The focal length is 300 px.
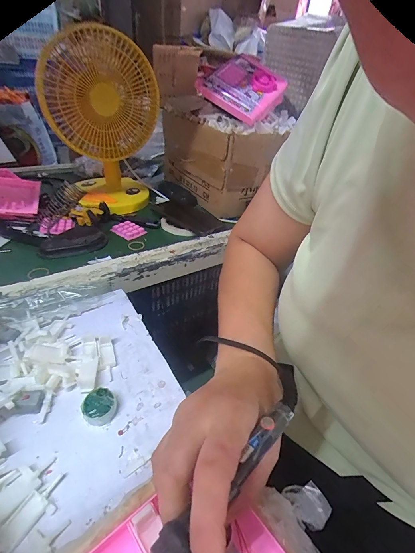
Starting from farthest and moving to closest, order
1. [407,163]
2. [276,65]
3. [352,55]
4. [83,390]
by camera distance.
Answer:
[276,65], [83,390], [352,55], [407,163]

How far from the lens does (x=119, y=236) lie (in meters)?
0.577

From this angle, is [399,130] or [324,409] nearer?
[399,130]

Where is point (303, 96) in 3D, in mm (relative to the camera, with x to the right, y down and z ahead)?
(341, -637, 1044)

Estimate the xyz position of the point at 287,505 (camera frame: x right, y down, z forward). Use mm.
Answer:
(65, 185, 238)

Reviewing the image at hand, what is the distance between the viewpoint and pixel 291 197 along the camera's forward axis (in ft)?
0.991

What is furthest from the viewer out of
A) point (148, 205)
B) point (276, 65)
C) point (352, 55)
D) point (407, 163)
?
point (276, 65)

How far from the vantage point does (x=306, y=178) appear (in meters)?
0.277

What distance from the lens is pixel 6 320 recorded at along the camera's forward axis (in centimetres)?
39.0

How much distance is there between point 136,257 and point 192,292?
24.11 inches

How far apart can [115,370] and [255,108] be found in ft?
1.784

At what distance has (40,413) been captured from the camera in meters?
0.298

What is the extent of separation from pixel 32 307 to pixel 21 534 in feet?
0.846

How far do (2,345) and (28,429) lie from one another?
0.124m

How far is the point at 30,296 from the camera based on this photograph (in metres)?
0.415

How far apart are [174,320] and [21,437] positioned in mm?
824

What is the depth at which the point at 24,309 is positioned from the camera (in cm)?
40.3

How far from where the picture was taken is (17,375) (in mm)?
327

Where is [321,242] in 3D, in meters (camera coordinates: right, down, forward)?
(0.103, -0.030, 0.266)

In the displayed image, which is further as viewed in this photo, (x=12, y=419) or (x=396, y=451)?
(x=12, y=419)

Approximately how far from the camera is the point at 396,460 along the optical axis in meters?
0.195

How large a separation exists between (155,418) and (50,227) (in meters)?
0.438
